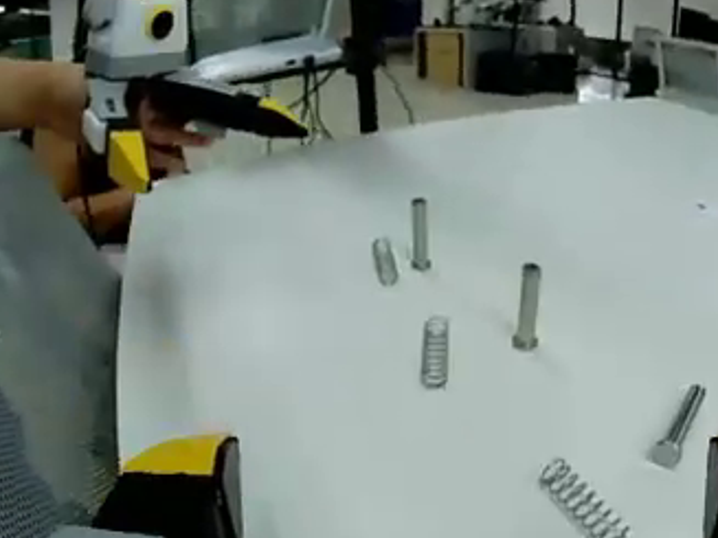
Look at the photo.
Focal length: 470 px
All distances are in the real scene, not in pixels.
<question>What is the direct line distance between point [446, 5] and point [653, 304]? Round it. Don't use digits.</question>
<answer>Six hundred four centimetres.</answer>
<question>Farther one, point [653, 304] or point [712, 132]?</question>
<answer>Point [712, 132].</answer>
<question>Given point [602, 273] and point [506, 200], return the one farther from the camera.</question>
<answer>Point [506, 200].</answer>
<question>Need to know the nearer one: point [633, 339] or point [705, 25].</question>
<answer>Point [633, 339].</answer>
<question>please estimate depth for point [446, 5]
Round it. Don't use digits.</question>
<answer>Five hundred twenty-two centimetres.</answer>
